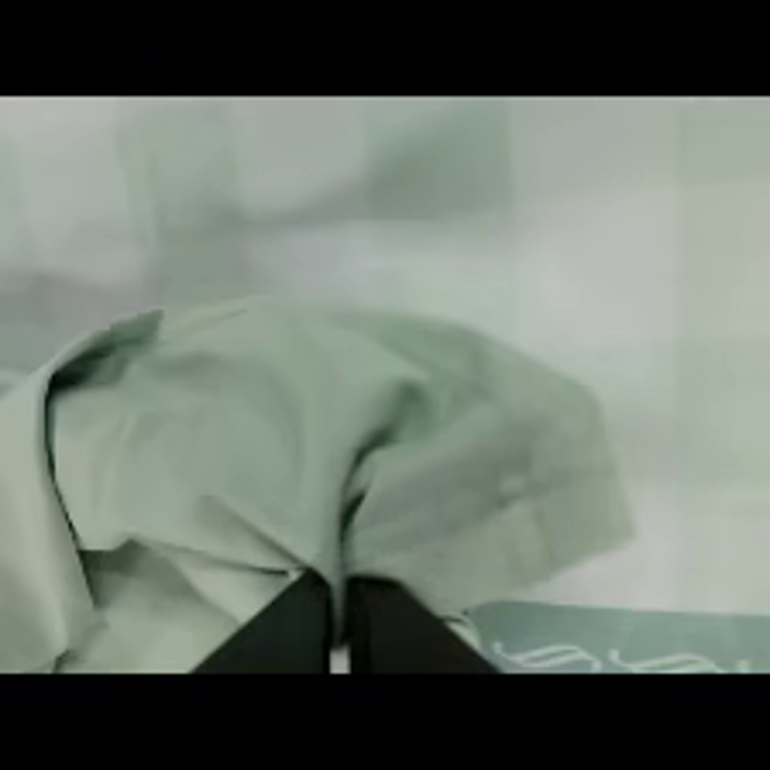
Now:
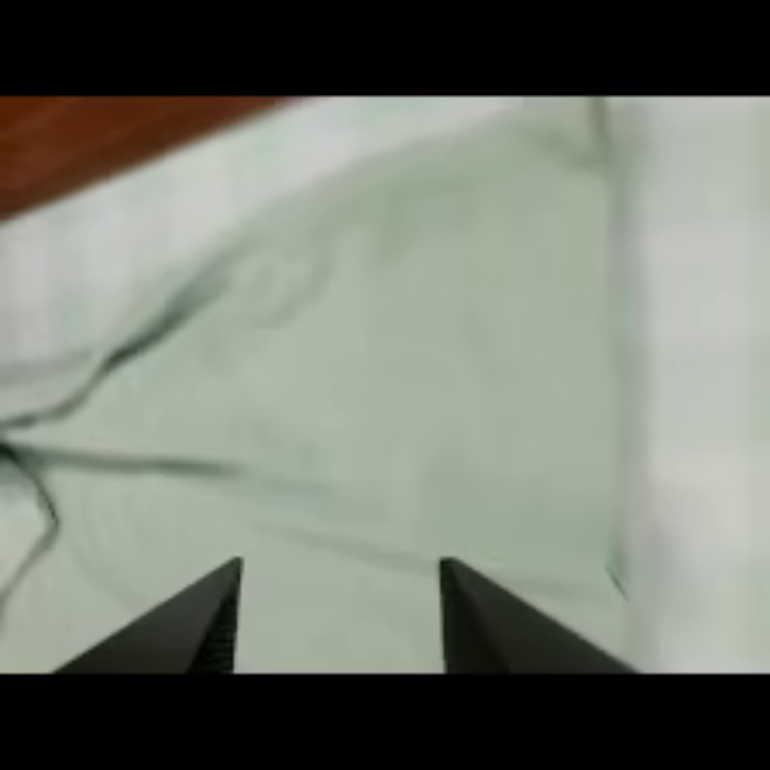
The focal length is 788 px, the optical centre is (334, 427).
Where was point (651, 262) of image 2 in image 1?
out of view
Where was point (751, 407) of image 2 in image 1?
out of view
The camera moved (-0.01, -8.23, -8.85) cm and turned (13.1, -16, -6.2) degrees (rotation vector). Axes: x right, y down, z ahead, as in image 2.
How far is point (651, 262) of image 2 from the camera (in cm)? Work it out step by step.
Same point in image 1: out of view, so can't triangulate
Depth ~ 28.4 cm
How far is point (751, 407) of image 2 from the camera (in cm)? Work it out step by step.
Same point in image 1: out of view, so can't triangulate
Depth ~ 26.9 cm
